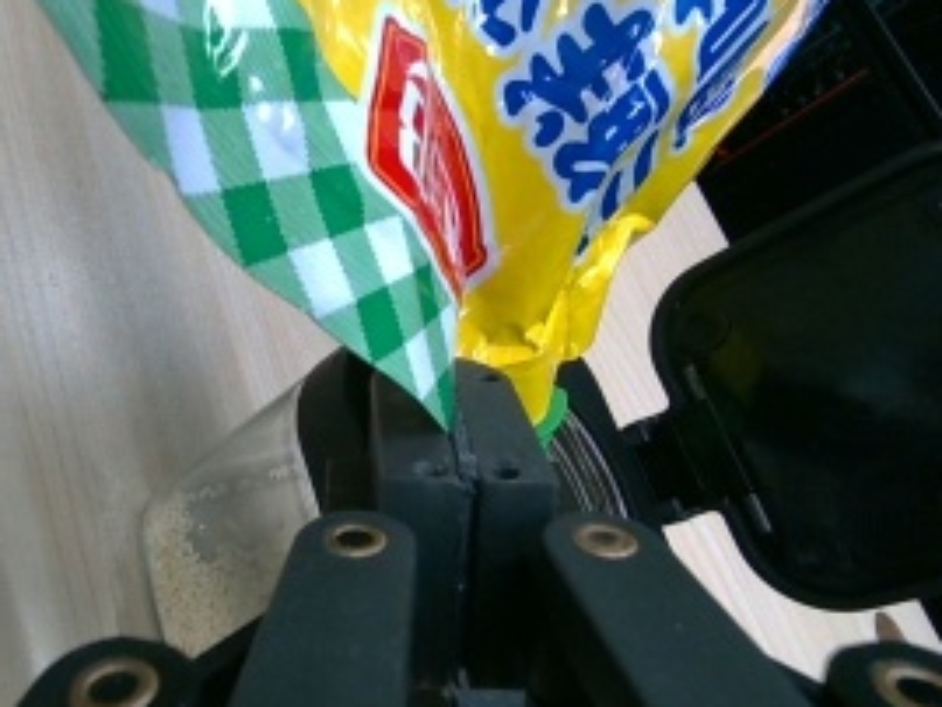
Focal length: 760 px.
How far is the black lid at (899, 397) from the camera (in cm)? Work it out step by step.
Physical size ≈ 7.5 cm
Opposite edges: (856, 186), (940, 591)
Apparent size = sqrt((940 - 856)^2 + (591 - 186)^2) = 414 px
Depth = focal length * physical size / apparent size = 760 * 7.5 / 414 = 13.8 cm
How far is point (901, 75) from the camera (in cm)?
100.3
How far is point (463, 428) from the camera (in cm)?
8.9
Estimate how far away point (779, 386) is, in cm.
15.2
